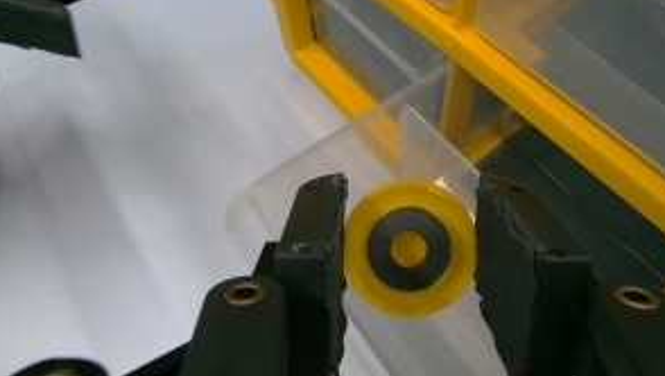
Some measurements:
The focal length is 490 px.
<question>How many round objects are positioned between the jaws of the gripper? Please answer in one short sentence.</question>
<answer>There is one round object between the jaws.</answer>
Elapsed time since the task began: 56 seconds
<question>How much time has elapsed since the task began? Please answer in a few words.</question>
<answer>56 seconds</answer>
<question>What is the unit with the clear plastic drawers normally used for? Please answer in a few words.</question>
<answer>Storing small items</answer>
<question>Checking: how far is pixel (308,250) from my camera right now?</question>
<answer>66 mm</answer>
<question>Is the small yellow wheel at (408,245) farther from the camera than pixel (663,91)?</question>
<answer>nope</answer>
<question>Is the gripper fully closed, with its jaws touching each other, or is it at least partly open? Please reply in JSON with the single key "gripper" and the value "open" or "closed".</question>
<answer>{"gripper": "open"}</answer>
